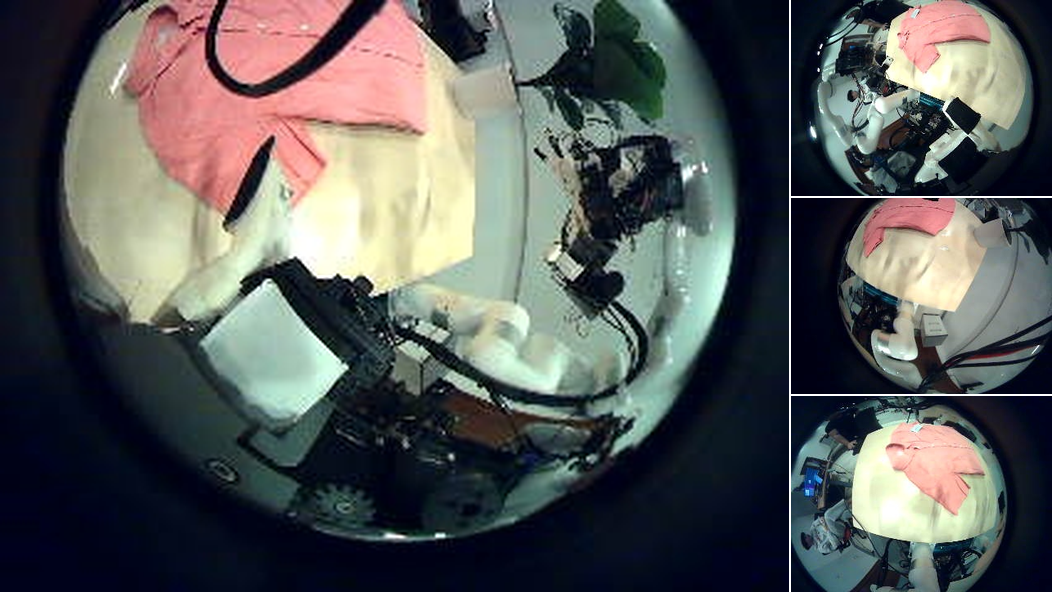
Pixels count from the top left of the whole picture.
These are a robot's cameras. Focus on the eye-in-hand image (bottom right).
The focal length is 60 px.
Find the distance between the table at column 897, row 510 and the camera. Measure in cm. A rough figure will do. Tell me briefly.
That's 26 cm.
Length of the straight line joining the shirt at column 934, row 461 and the table at column 897, row 510? Measure in cm. A rough figure will do. Tell me briefly.
Approximately 26 cm.
What's the depth to the shirt at column 934, row 461? Measure in cm. A rough figure will do. Tell me briefly.
19 cm from the camera.
Is the spot at column 902, row 487 nearer the camera than the spot at column 852, row 480, or is it the reverse? Tell me briefly.
The spot at column 902, row 487 is nearer.
How far does the camera sit from the spot at column 917, row 550? Measure in cm. A rough figure will do. Tell me briefly.
It's roughly 21 cm from the lens.
